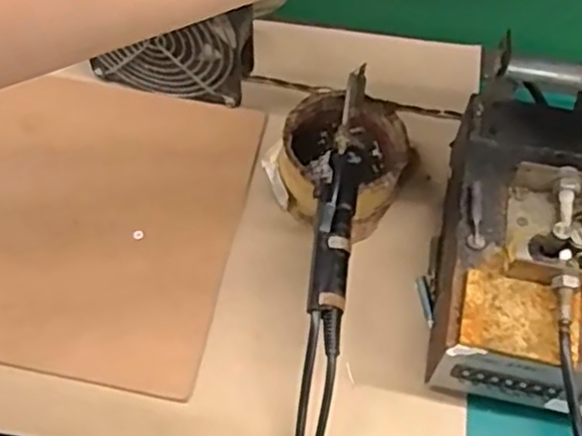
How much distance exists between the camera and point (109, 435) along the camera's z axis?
0.42m

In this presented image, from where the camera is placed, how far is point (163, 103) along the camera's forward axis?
54.1 cm

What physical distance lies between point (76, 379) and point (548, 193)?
30.0 centimetres

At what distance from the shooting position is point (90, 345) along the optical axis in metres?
0.44

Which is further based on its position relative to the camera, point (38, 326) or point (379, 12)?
point (379, 12)

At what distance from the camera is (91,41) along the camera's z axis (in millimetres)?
314

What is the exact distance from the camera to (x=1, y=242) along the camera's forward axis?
0.48 m

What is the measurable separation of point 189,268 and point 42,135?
158 mm

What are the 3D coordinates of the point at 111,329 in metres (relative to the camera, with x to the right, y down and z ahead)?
(-0.113, 0.070, 0.447)

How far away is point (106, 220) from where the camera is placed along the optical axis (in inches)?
19.24

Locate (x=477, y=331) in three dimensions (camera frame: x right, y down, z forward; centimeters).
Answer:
(9.6, 5.9, 37.2)

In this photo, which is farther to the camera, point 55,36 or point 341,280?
point 341,280

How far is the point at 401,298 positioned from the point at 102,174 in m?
0.22

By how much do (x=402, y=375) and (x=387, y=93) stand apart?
21.5 cm

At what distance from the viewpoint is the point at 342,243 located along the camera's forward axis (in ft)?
1.39

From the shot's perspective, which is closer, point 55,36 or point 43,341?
point 55,36

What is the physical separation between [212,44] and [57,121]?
130 millimetres

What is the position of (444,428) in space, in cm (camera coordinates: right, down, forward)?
(8.9, 12.2, 41.8)

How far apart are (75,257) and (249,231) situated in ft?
0.38

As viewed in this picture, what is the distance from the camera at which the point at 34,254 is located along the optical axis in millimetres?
473

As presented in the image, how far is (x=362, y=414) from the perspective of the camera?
0.43 m

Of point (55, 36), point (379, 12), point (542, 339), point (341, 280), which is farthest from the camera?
point (379, 12)

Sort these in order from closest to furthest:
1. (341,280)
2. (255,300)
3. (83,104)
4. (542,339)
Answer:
(542,339) < (341,280) < (255,300) < (83,104)
